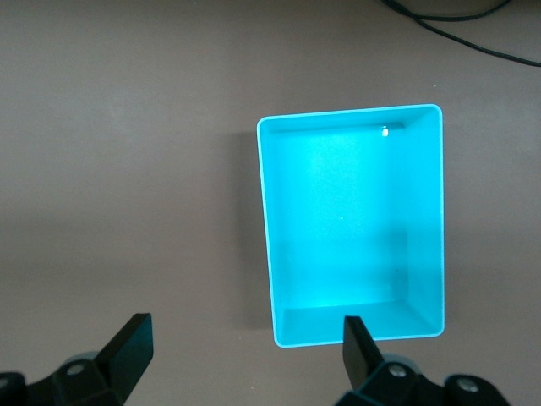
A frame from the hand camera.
Find the bin and give the pixel. If something is missing from the image, reply "skip".
353,224
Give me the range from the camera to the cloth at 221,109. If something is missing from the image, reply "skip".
skip
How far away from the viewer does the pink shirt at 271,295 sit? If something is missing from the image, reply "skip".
skip
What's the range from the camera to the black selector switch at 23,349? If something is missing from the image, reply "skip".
skip
